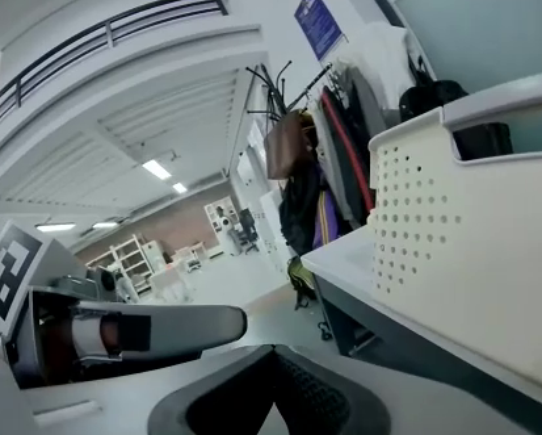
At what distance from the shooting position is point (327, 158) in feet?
3.352

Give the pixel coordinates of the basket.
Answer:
(540, 247)

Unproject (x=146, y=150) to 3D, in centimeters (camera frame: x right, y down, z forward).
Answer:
(-215.0, -120.9, 313.0)

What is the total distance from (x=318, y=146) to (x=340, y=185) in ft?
0.916

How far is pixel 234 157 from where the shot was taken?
4746mm

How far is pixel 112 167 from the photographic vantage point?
2879mm

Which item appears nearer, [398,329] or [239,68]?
[398,329]

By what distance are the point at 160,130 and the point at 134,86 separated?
1476 mm

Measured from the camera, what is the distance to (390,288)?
13.6 cm

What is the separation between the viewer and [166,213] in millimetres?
4729

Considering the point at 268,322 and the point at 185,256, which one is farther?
the point at 185,256

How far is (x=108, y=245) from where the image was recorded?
4.483 m

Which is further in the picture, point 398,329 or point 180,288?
point 180,288

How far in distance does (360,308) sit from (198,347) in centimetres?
31.0

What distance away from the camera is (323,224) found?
1020 millimetres

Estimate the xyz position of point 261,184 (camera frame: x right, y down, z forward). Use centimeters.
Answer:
(-10.4, -37.3, 225.8)

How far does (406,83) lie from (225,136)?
159.01 inches

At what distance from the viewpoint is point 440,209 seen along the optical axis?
103 mm
